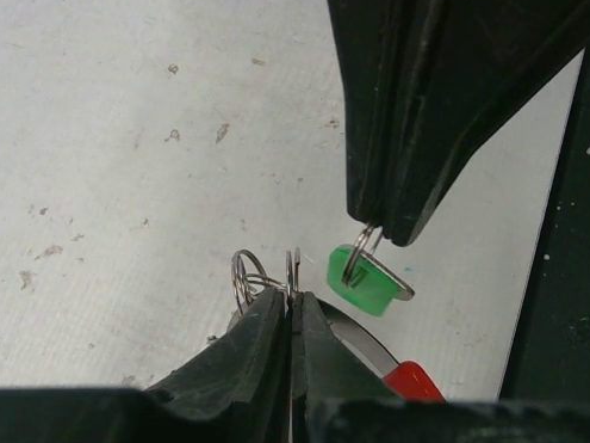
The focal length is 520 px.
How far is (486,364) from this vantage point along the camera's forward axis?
216mm

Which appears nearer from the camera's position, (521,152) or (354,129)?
(354,129)

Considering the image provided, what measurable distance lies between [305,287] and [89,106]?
5.56 inches

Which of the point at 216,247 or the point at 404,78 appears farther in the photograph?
the point at 216,247

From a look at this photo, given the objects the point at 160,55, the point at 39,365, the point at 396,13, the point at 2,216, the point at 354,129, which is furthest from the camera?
the point at 160,55

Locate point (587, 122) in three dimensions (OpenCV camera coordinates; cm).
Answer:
(14.1, -4.8, 24.6)

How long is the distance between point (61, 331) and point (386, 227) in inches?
6.64

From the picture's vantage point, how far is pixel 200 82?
0.861 ft

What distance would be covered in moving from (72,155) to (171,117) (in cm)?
5.1

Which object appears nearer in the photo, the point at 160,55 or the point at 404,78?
the point at 404,78

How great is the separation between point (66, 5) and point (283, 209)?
165 mm

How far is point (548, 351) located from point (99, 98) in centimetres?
24.3

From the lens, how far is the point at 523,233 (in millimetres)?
232

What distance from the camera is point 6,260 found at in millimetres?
240

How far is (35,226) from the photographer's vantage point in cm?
24.5

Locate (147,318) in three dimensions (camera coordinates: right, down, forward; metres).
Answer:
(-0.066, 0.043, 0.229)

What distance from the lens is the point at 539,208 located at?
0.235m

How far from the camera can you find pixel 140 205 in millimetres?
245

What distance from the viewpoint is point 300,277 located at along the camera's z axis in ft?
0.757

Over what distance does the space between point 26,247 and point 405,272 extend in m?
0.175

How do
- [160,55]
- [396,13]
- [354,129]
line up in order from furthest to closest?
[160,55]
[354,129]
[396,13]

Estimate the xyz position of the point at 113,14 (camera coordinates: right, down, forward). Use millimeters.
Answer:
(-95, -109, 277)

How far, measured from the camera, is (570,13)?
0.072 metres
